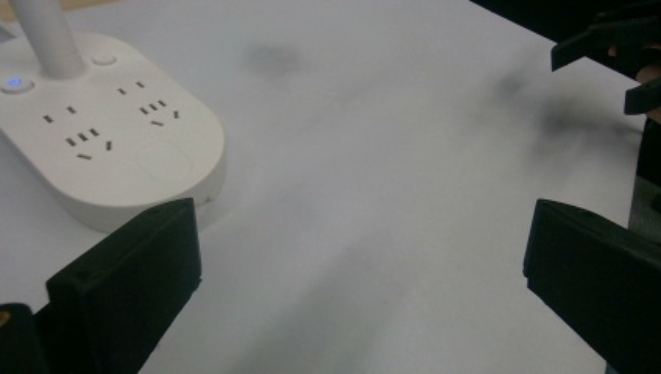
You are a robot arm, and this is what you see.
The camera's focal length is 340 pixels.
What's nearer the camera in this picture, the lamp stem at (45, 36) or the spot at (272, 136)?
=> The lamp stem at (45, 36).
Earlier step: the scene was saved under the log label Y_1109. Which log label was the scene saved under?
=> Y_1109
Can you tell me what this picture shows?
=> Two black gripper jaws are held open over a white surface, with a rounded white device with power sockets at the upper left and another dark object at the upper right.
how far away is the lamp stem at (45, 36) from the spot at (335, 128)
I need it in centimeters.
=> 19.8 cm.
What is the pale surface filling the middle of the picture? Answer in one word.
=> Table
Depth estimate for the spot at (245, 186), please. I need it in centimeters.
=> 23.7 cm.
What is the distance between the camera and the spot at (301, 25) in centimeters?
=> 38.0 cm.
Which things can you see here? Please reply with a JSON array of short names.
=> ["white base with power sockets", "white post", "white tabletop", "black gripper jaws", "black object at the upper right"]
